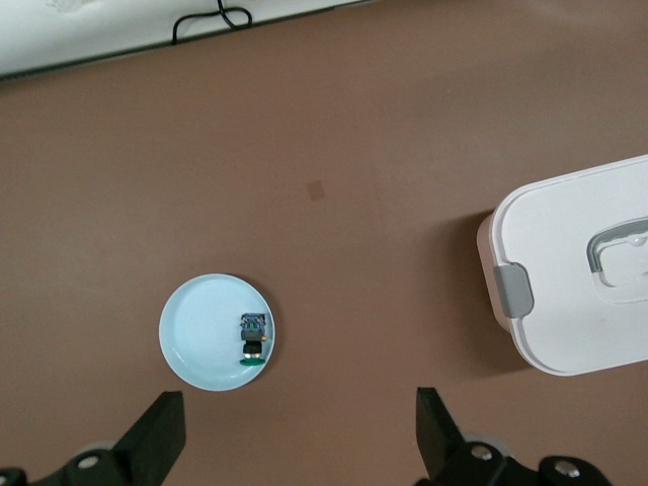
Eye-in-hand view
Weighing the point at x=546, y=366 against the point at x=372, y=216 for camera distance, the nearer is the point at x=546, y=366.
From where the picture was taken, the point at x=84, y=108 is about 25.5 in away.
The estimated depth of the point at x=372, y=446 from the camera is 24.7 in.
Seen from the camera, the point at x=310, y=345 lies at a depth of 24.9 in.
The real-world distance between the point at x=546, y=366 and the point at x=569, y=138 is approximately 14.6 in.
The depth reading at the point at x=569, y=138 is 24.4 in.
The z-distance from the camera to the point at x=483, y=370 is 24.5 in.
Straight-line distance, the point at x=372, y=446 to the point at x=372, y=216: 14.5 in.
